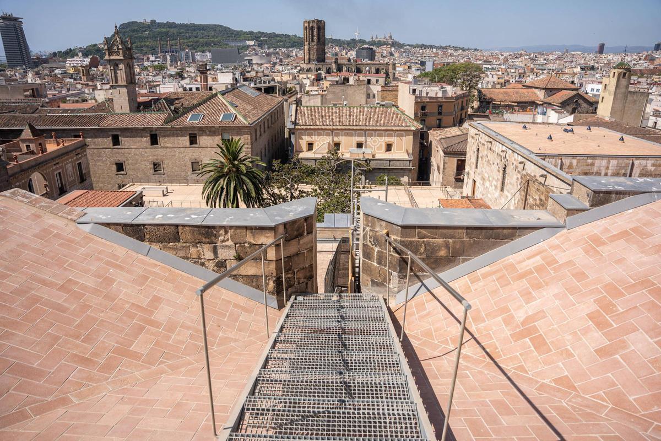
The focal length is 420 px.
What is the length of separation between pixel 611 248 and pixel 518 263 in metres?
1.16

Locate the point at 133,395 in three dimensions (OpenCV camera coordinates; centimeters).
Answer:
(-202, 179, 428)

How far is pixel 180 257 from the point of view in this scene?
6512 mm

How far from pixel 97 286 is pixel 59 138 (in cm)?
3639

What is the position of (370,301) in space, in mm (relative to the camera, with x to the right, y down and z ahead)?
(637, 1278, 6578)

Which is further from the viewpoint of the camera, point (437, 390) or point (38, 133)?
point (38, 133)

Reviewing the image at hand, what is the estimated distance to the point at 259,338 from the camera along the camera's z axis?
5867mm

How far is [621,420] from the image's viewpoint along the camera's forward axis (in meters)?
3.92

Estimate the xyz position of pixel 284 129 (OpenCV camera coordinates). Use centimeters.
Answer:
(-559, -1109, 5088)

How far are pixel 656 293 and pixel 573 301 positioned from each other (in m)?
0.83

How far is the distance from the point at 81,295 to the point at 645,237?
736 cm

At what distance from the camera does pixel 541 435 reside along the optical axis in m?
3.79

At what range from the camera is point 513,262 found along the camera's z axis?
624cm

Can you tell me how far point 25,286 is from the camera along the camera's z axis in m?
5.07

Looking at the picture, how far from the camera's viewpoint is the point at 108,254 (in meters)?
6.08

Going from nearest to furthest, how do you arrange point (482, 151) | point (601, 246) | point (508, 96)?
point (601, 246)
point (482, 151)
point (508, 96)

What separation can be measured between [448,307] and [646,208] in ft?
10.7

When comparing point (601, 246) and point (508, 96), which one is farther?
point (508, 96)

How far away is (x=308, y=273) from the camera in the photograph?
7.06 metres

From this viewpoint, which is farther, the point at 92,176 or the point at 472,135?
the point at 92,176

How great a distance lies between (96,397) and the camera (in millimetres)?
4211

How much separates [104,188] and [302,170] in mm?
18726

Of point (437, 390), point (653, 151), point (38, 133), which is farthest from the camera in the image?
point (38, 133)
